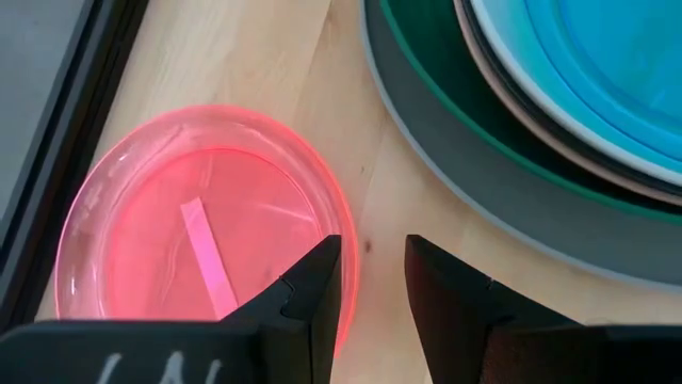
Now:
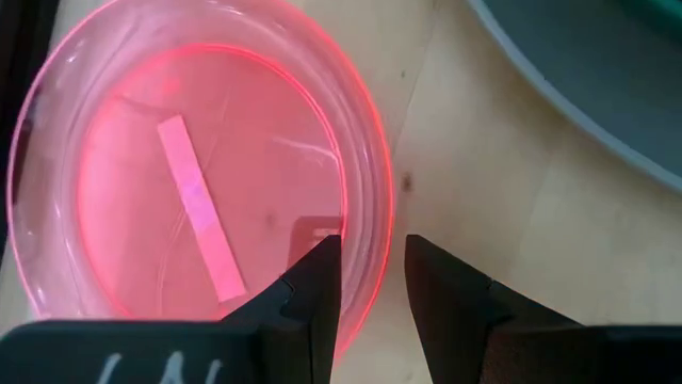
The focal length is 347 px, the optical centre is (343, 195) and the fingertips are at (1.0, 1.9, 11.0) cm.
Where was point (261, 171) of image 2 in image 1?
[261, 237]
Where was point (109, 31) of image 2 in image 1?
[152, 139]
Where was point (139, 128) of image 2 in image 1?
[165, 207]
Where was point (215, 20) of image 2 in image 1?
[232, 132]
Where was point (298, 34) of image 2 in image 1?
[288, 144]
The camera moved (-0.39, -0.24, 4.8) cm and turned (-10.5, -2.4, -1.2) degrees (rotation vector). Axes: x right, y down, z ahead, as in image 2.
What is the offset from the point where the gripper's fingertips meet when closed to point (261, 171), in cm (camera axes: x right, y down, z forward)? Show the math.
In image 1: (261, 237)
Lens distortion: small
With the camera's turn undone = (261, 237) rotated by (10.5, 2.4, 1.2) degrees = (276, 172)
Disparity in x = 276 - 261 = 15 px
Pixels from centre = 276 - 343 = -67 px
Depth = (focal length · move right - pixels from centre · move ahead) / disparity = (347 · (-0.39) - (-67) · 4.8) / 15 = (-135.33 - (-321.6)) / 15 = 186.27 / 15 = 12.4 cm
Right of the camera = (x - centre x) · depth / focal length = (261 - 343) · 12.4 / 347 = -2.9 cm
Down from the camera = (y - centre y) · depth / focal length = (171 - 195) · 12.4 / 347 = -0.9 cm
From the fingertips = (right, down, depth) - fingertips = (-2.9, -0.9, 12.4) - (1.0, 1.9, 11.0) = (-3.9, -2.8, 1.4) cm
Between the fingers? no
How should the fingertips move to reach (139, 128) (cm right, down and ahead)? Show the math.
In image 1: (165, 207)
Lens distortion: small
With the camera's turn undone = (165, 207) rotated by (10.5, 2.4, 1.2) degrees = (182, 140)
Disparity in x = 182 - 139 = 43 px
Pixels from centre = 182 - 343 = -161 px
Depth = (focal length · move right - pixels from centre · move ahead) / disparity = (347 · (-0.39) - (-161) · 4.8) / 43 = (-135.33 - (-772.8)) / 43 = 637.47 / 43 = 14.8 cm
Right of the camera = (x - centre x) · depth / focal length = (139 - 343) · 14.8 / 347 = -8.7 cm
Down from the camera = (y - centre y) · depth / focal length = (128 - 195) · 14.8 / 347 = -2.9 cm
From the fingertips = (right, down, depth) - fingertips = (-8.7, -2.9, 14.8) - (1.0, 1.9, 11.0) = (-9.7, -4.8, 3.8) cm
Between the fingers? no
